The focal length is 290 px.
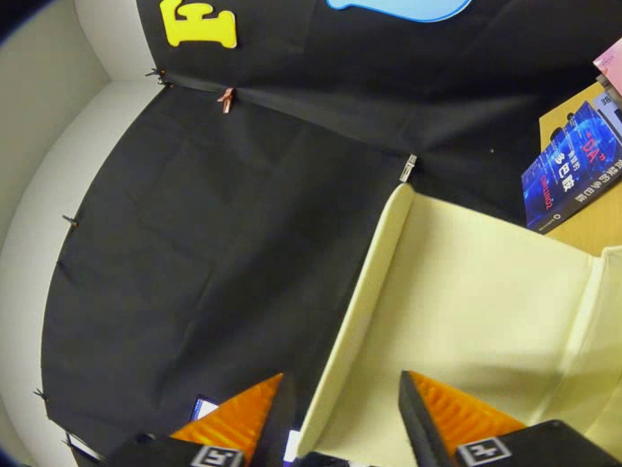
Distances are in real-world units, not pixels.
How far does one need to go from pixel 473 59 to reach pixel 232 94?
947 mm

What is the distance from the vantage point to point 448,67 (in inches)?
23.61

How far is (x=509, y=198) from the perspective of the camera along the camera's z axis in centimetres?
84.3

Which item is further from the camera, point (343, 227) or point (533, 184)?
point (343, 227)

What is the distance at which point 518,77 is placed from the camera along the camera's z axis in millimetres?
504

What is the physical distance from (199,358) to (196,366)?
36mm

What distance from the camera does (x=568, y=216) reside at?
356 millimetres

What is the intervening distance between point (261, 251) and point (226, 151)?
1.548 feet

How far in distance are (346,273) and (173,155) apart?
33.22 inches

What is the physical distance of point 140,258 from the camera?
90.6cm

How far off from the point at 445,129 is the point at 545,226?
0.563 meters

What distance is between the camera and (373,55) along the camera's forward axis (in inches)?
26.86

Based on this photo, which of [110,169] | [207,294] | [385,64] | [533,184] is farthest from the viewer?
[110,169]

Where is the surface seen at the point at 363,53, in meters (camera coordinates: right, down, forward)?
(0.128, -0.599, 0.690)

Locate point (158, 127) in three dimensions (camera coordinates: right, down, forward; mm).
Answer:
(-682, -544, 1102)

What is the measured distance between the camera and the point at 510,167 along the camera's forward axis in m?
0.807

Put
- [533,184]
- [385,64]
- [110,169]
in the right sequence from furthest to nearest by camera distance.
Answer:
[110,169] → [385,64] → [533,184]

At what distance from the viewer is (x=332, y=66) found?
2.597 ft

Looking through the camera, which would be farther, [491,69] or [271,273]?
[271,273]

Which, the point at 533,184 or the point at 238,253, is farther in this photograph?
the point at 238,253

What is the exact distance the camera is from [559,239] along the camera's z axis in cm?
37.7

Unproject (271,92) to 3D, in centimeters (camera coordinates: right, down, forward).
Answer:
(-17.3, -63.9, 103.7)

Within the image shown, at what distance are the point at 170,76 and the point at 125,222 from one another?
0.863 metres
